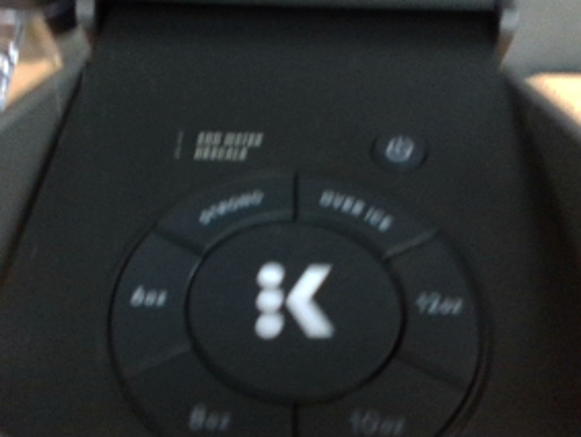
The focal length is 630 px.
**Question:** Tell me the distance from the camera to the spot at pixel <351, 71>. Report lengths in metres. Digits only.
**Answer:** 0.159

**Question:** Find the distance between the spot at pixel <328, 38> and the spot at pixel <464, 91>. Report lengths in metres. Digits only.
**Answer:** 0.037

**Question:** quick q: the spot at pixel <204, 124> under 0.36 meters from the cam? True or false?
**Answer:** true

